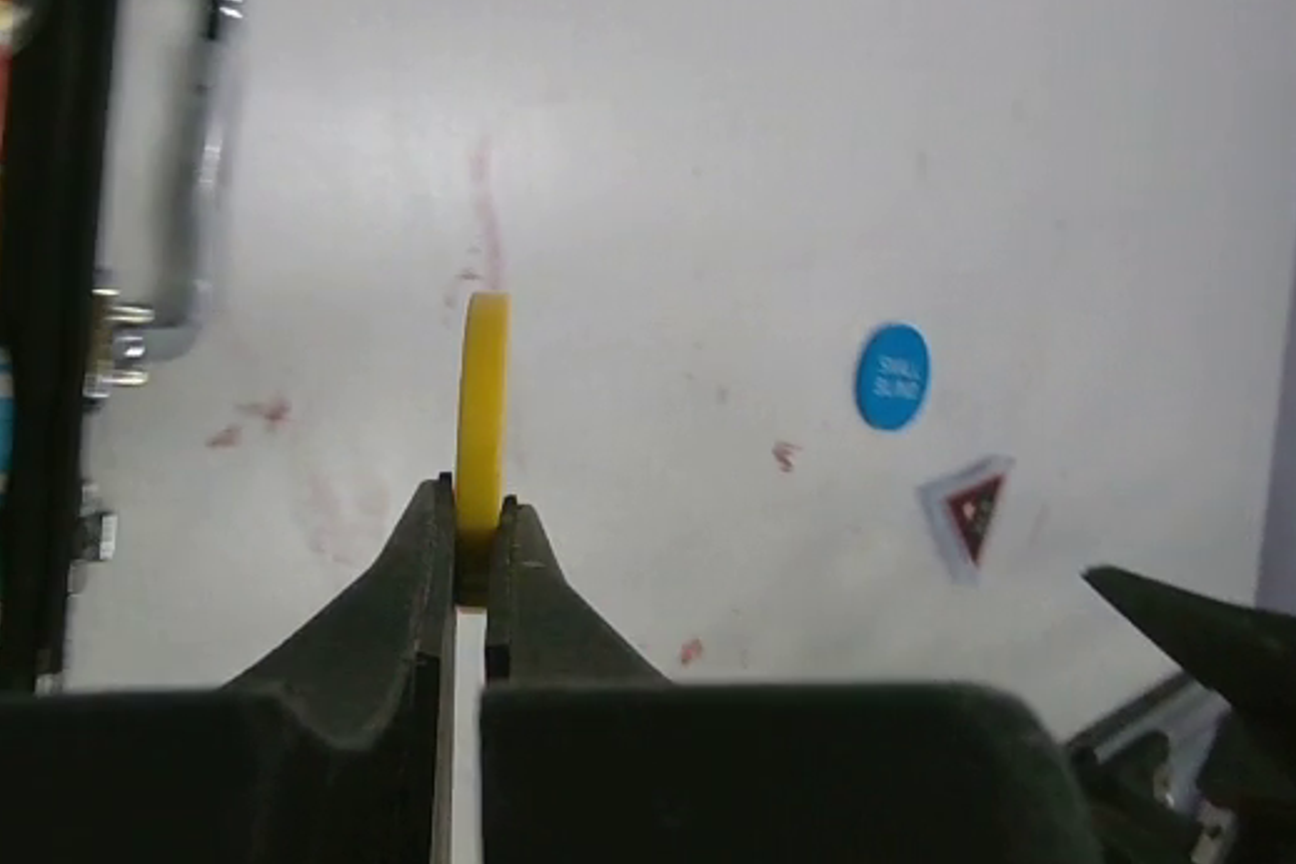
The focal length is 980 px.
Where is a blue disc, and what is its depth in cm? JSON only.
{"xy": [892, 375], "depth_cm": 45.3}
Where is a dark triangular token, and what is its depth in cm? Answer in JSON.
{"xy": [970, 515], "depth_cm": 50.2}
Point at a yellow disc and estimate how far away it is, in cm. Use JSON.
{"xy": [483, 403], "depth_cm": 13.2}
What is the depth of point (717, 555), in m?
0.406
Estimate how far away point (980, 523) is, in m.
0.509
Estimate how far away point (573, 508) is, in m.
0.358
